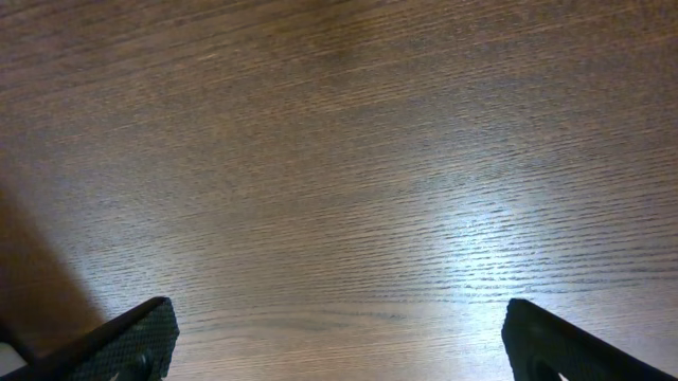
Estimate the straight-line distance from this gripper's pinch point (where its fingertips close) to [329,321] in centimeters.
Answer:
12.6

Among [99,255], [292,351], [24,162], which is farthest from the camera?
[292,351]

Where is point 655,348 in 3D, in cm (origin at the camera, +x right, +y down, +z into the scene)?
(20.0, 10.0, 21.4)

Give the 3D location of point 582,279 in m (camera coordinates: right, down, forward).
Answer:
(0.139, 0.051, 0.192)

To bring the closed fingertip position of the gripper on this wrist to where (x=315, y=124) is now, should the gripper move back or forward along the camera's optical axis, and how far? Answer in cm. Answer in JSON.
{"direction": "forward", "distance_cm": 6.1}

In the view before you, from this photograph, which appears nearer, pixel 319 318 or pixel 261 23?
pixel 261 23

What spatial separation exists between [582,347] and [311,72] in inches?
5.01

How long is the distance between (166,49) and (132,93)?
27 millimetres

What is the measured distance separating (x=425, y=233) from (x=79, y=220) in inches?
7.29

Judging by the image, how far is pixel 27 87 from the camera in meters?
0.152

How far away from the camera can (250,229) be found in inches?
7.20

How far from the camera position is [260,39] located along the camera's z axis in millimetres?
141

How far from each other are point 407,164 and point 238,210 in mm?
88

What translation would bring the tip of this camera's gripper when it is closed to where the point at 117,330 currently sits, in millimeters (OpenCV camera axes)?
(-46, -5, -23)

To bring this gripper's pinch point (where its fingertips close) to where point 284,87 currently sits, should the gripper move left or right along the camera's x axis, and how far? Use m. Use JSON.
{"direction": "left", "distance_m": 0.022}

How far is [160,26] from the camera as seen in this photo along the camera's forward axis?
140 mm

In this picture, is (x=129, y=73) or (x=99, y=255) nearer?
(x=129, y=73)

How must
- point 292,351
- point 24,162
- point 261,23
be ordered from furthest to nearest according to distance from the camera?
point 292,351 → point 24,162 → point 261,23

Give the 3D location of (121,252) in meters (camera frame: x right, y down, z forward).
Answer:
(-0.121, 0.036, 0.193)

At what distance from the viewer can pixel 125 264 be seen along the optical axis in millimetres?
196

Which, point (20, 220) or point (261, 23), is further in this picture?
point (20, 220)

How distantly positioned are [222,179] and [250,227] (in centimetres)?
3.0

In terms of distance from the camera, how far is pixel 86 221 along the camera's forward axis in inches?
7.24

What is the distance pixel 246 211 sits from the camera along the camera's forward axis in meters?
0.178

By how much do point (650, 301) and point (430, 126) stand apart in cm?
17.3

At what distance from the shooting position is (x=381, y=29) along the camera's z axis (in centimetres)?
13.8

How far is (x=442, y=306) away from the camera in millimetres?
203
